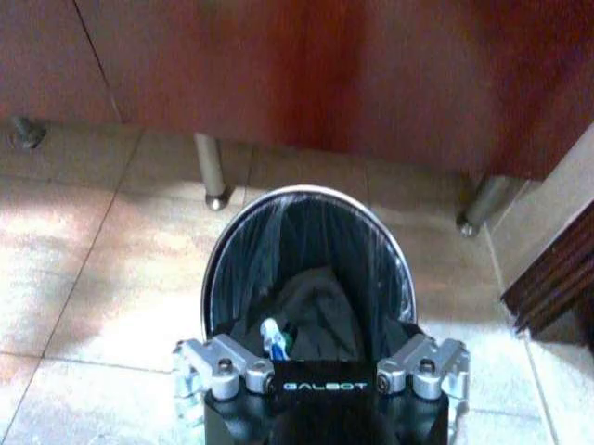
### What's the distance to the point at <175, 263> from the camera position in mm? Answer in a sentence.
The distance from the camera to the point at <175, 263> comes out to 656 millimeters.

### If I'm looking through this camera, how far away is the point at <75, 25> in mm? Answer in a sentence.
The camera sees the point at <75, 25> at a depth of 448 millimeters.

### Give the 3D distance separating the point at <136, 278> and the point at <75, 25>. Give it in mm. Answer in a sentence.
A string stretched from the point at <136, 278> to the point at <75, 25> would measure 358 millimeters.

### How far is the point at <458, 334> to the point at <445, 264> in mm? Answer in a sentence.
Going straight from the point at <458, 334> to the point at <445, 264> covers 126 millimeters.

### Along the viewing direction, how far away is the point at <136, 278> in mm? Answer in a sentence.
The photo places the point at <136, 278> at a depth of 635 millimeters.

### What is the distance between the camera and the point at <445, 264> in mm? Answer in a sentence.
The distance from the camera to the point at <445, 264> comes out to 694 millimeters.

